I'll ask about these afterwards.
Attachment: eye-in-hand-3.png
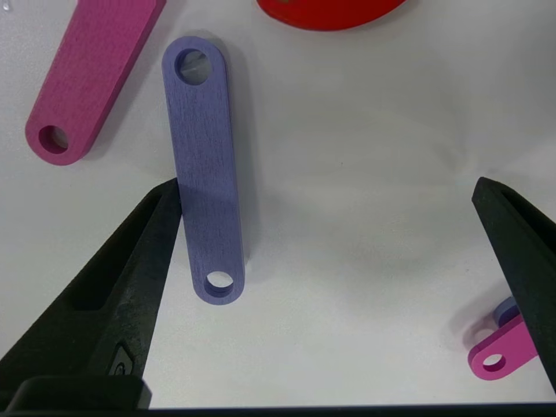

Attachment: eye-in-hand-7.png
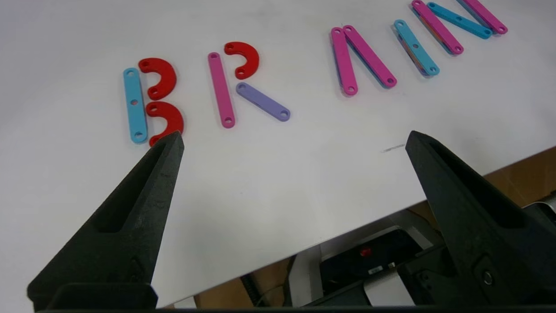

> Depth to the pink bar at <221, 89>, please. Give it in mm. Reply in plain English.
395 millimeters or so.
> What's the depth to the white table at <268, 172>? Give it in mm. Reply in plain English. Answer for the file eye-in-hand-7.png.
Maybe 357 millimeters.
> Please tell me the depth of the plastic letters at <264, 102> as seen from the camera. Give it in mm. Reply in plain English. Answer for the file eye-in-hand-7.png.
It's roughly 390 millimeters from the lens.
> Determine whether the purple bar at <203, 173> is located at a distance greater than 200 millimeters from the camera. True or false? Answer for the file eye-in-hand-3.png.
false
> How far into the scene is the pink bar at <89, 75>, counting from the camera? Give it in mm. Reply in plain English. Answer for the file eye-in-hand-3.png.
Around 113 millimeters.
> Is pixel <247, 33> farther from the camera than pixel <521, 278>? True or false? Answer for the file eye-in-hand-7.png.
true
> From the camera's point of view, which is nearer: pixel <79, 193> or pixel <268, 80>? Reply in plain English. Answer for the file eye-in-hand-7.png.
Pixel <79, 193> is nearer the lens.
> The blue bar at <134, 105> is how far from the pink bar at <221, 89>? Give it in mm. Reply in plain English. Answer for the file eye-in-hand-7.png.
approx 115 millimeters
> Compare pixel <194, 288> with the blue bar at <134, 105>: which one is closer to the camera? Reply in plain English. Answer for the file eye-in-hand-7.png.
pixel <194, 288>
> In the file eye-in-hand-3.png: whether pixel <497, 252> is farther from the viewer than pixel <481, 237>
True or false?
false
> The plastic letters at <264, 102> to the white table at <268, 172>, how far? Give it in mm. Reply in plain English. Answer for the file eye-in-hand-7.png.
About 99 millimeters.
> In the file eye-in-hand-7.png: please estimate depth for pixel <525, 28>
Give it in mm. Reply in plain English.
About 494 millimeters.
